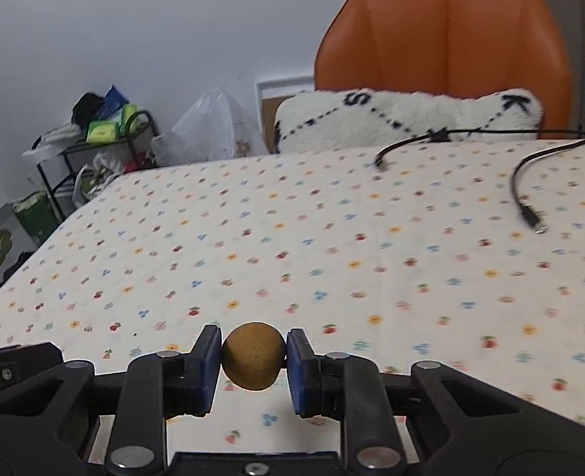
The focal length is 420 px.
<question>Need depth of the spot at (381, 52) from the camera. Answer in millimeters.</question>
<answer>Approximately 726 millimeters.</answer>
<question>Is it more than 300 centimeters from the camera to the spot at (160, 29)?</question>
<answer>nope</answer>
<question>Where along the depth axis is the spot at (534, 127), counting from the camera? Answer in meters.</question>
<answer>I'd estimate 0.557 meters.</answer>
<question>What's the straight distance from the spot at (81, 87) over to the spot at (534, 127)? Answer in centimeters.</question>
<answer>Close to 188.7 centimeters.</answer>
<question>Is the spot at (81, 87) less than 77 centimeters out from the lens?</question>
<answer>nope</answer>
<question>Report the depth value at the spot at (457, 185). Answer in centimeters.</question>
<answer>32.9 centimeters from the camera.</answer>
